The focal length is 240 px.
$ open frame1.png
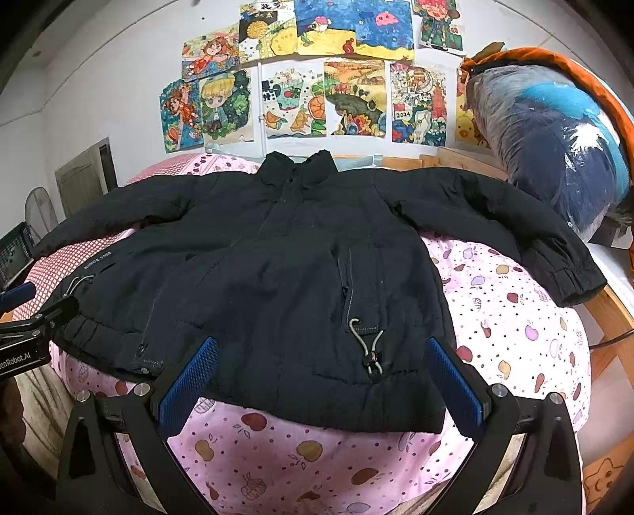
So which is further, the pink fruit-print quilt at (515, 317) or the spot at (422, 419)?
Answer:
pink fruit-print quilt at (515, 317)
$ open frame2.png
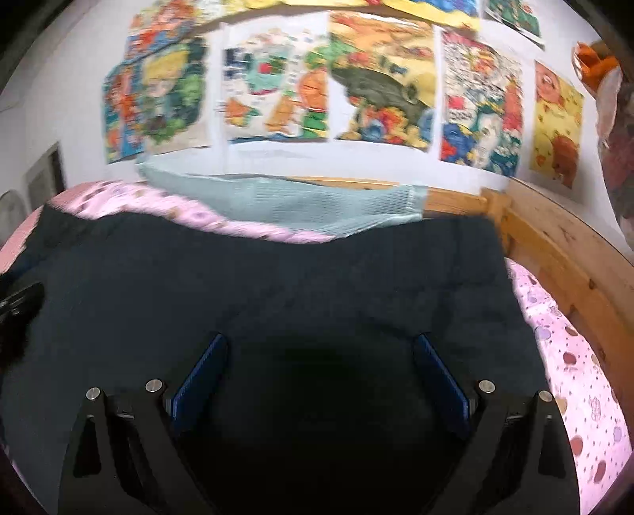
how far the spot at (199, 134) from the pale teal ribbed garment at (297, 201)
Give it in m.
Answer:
0.368
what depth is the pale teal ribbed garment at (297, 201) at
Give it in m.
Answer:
0.472
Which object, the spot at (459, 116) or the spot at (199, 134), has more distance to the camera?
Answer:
spot at (199, 134)
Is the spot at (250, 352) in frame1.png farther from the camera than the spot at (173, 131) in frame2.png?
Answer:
no
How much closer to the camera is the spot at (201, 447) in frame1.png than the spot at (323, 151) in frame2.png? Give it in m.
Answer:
0.414
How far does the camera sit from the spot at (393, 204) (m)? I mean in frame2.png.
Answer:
0.455
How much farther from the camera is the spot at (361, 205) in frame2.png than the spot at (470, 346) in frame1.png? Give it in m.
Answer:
0.278
